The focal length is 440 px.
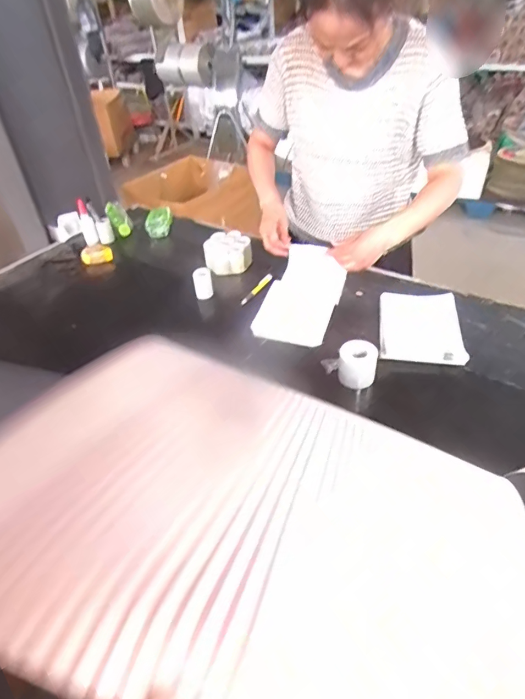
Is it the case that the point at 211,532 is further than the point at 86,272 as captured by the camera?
No

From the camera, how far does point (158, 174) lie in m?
2.456

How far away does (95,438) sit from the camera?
300mm

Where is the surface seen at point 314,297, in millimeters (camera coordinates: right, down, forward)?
(124, -122, 1041)

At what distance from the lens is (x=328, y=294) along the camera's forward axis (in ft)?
3.421

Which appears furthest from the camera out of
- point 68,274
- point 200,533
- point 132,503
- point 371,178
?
point 68,274

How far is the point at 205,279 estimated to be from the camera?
103.8cm

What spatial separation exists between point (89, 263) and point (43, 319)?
0.197 m

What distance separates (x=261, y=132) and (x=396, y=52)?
37.0cm

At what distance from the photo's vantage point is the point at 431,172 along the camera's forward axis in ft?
3.297

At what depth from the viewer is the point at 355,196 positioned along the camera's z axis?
109.6 centimetres

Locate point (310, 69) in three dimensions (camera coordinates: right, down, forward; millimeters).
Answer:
(106, -622, 976)

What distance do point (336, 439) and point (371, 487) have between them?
55mm

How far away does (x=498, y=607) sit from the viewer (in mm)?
357

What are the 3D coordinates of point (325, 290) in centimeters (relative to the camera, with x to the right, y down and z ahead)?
(14.9, -14.0, 104.6)

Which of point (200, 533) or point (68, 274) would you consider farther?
point (68, 274)

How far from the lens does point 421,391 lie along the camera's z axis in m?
0.823

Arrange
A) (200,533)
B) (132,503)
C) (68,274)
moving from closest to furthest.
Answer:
1. (132,503)
2. (200,533)
3. (68,274)

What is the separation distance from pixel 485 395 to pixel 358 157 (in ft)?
2.049

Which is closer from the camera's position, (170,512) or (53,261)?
(170,512)

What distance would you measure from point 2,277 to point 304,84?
0.899 m

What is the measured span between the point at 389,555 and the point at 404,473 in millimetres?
106

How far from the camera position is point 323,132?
1067 mm
